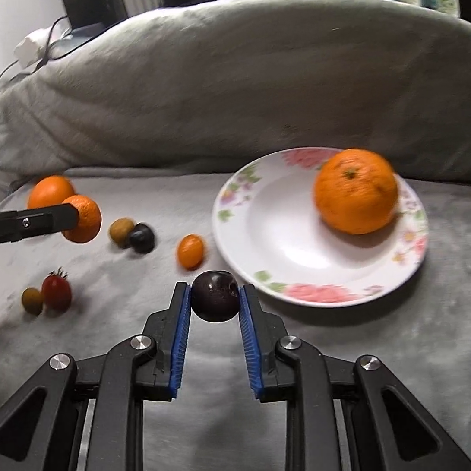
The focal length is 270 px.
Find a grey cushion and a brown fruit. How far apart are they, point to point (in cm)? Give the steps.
Grey cushion: at (252, 81), depth ≈ 22.0 cm
Brown fruit: at (121, 232), depth ≈ 25.0 cm
Offset in the image plane ≈ 19.0 cm
Depth offset = 25.0 − 22.0 = 3.0 cm
Total distance = √(offset in the image plane² + depth offset²) = √(19.0² + 3.0²) = 19.2 cm
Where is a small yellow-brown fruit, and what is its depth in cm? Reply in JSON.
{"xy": [31, 299], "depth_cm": 21.1}
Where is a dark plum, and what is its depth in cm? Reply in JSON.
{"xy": [142, 238], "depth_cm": 24.0}
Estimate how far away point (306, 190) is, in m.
0.247
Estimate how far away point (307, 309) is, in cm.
17.3
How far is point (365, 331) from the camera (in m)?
0.147
